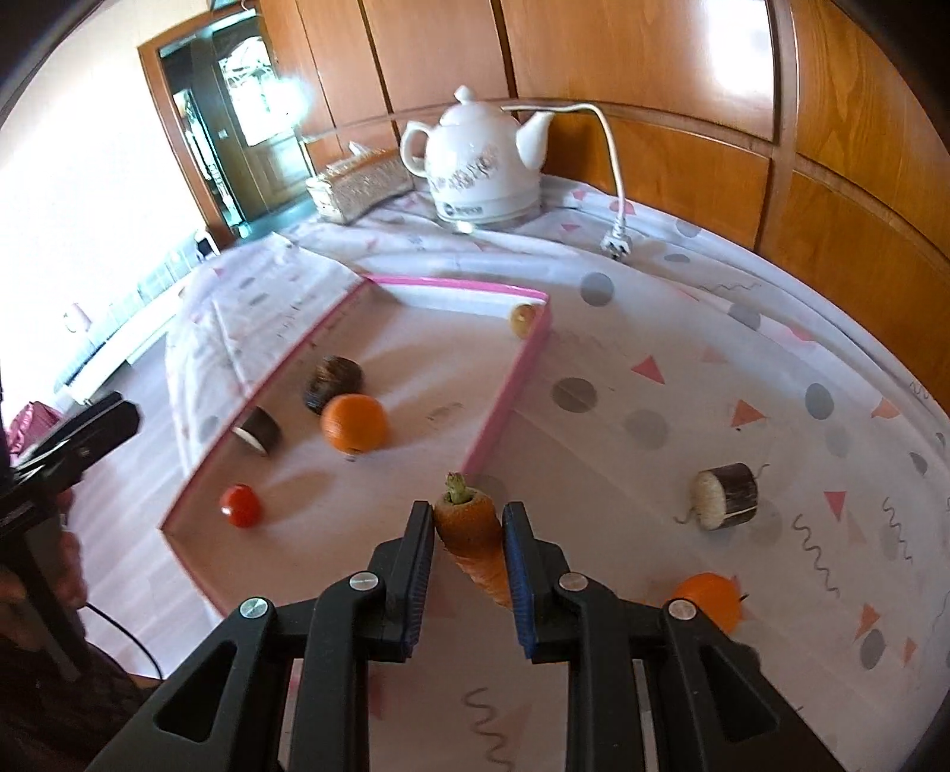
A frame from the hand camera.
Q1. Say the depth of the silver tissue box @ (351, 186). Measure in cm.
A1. 52.0 centimetres

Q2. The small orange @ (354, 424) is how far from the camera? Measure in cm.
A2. 20.9 centimetres

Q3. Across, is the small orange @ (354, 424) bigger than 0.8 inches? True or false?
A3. True

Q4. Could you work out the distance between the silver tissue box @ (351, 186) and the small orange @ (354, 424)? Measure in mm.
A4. 525 millimetres

